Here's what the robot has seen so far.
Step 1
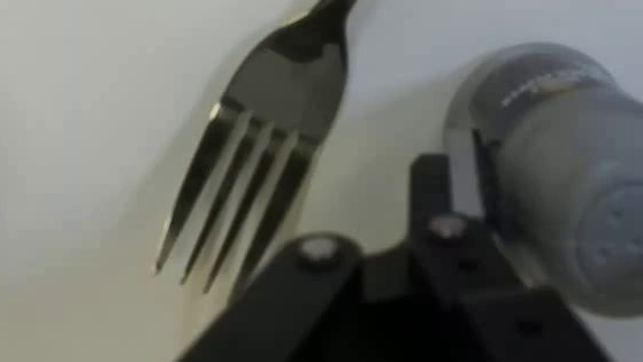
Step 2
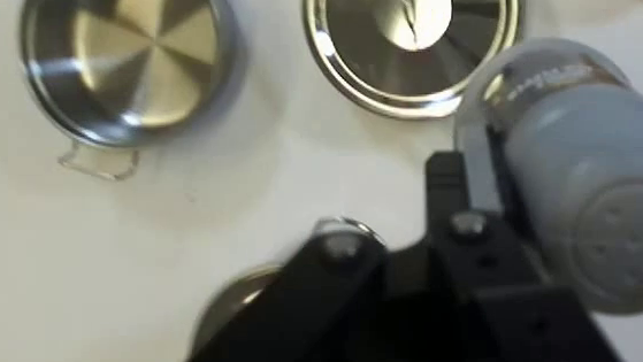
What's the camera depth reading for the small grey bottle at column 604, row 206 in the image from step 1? Roughly 5.1 inches
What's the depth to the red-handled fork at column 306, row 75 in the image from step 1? Roughly 7.7 inches
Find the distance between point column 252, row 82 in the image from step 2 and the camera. Roughly 16.8 inches
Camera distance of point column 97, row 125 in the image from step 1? Roughly 8.1 inches
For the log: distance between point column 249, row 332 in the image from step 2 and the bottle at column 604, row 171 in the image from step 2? Roughly 2.5 inches
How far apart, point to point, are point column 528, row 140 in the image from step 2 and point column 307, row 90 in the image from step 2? Roughly 10.9 inches
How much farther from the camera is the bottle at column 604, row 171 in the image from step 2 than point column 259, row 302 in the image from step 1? 0.8 inches
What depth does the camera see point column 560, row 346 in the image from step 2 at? Roughly 3.7 inches
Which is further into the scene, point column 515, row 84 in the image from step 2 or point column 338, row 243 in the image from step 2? Point column 515, row 84 in the image from step 2
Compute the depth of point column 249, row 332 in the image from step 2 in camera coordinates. Roughly 4.1 inches
